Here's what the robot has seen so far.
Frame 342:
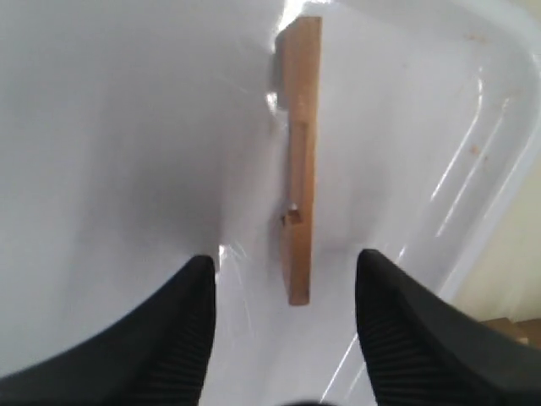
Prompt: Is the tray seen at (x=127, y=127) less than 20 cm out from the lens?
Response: Yes.

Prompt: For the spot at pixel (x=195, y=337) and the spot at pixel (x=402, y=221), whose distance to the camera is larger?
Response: The spot at pixel (x=402, y=221).

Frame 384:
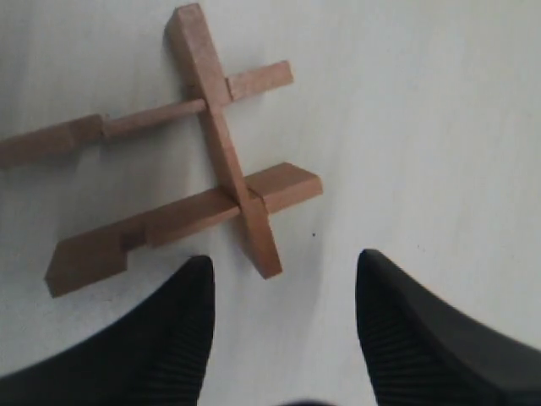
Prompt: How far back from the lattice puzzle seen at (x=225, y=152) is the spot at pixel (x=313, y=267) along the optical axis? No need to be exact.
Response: 4 cm.

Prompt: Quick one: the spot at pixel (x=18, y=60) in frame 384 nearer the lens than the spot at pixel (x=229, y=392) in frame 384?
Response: Yes.

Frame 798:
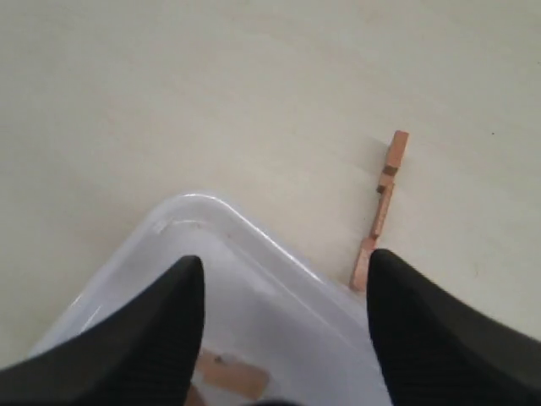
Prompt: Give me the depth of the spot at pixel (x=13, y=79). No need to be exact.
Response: 25 cm.

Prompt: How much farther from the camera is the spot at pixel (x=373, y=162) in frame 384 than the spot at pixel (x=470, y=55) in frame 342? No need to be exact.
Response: 3 cm.

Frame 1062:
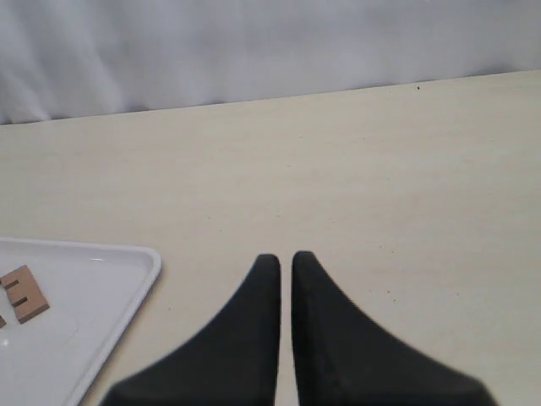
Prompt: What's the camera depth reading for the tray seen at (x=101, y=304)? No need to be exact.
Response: 37 cm.

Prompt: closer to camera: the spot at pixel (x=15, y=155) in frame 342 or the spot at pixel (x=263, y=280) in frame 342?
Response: The spot at pixel (x=15, y=155) in frame 342.

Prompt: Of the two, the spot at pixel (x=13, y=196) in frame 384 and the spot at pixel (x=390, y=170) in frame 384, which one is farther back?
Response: The spot at pixel (x=390, y=170) in frame 384.

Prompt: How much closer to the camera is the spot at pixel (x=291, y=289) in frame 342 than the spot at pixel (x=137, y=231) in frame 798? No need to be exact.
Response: 10 cm.

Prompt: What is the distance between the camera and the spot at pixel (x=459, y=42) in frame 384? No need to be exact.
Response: 16 cm.

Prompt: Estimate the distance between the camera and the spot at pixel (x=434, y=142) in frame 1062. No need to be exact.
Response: 51 cm.

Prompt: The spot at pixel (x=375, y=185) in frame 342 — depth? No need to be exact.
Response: 13 cm.

